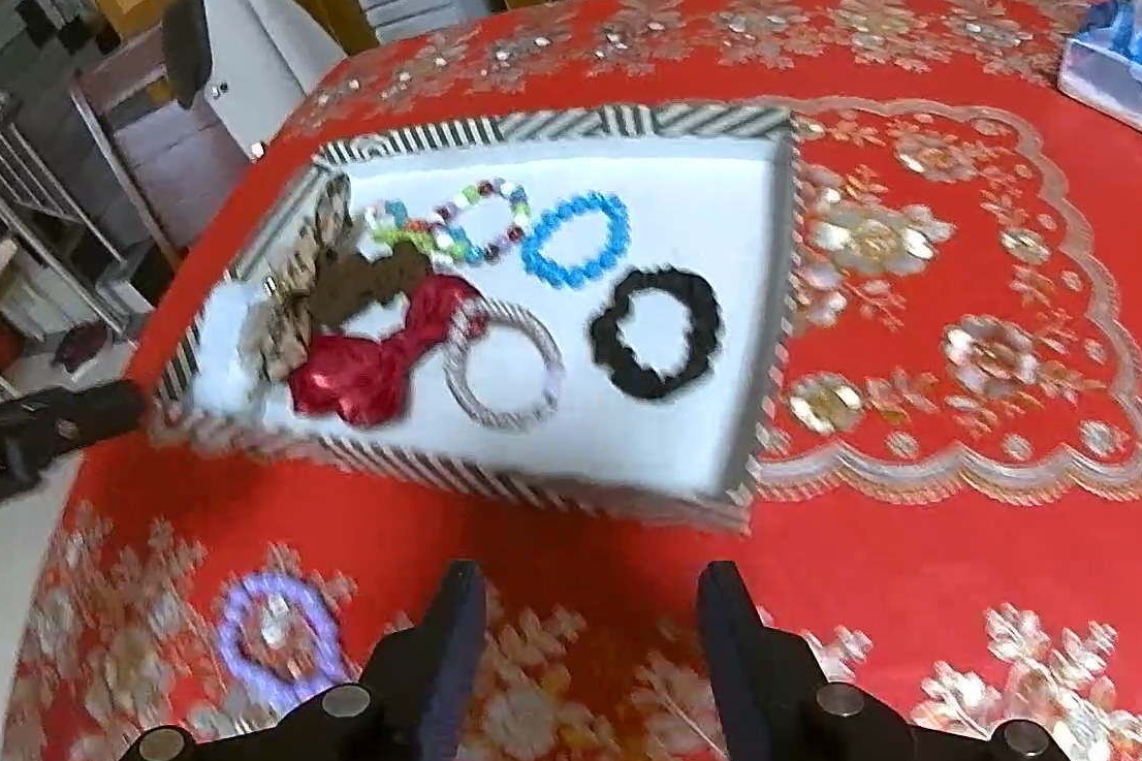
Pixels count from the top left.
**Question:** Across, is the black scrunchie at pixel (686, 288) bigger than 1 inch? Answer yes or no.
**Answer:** Yes

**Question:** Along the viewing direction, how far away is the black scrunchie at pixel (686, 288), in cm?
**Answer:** The depth is 28.2 centimeters.

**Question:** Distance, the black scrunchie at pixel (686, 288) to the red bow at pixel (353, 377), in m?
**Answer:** Straight line: 0.160 meters.

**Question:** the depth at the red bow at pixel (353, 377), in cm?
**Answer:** That's 28.8 centimeters.

